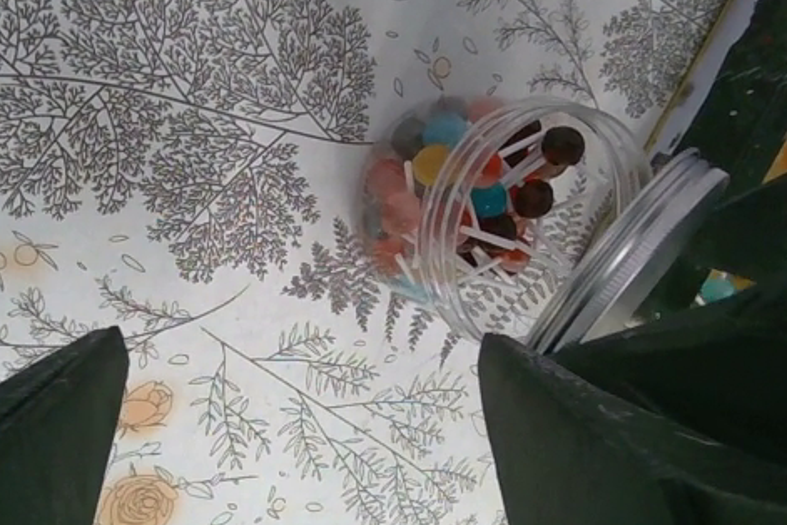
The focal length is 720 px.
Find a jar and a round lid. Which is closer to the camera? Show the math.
Jar: at (507, 231), depth ≈ 25.8 cm
Round lid: at (634, 253), depth ≈ 18.9 cm
Comparison: 18.9 < 25.8
Answer: round lid
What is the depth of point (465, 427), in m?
0.32
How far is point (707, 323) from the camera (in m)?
0.13
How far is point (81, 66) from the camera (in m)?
0.21
